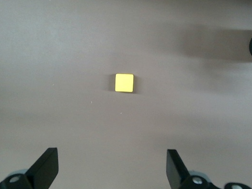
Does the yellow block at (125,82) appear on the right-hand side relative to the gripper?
yes
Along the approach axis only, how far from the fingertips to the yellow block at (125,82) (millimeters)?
365 millimeters
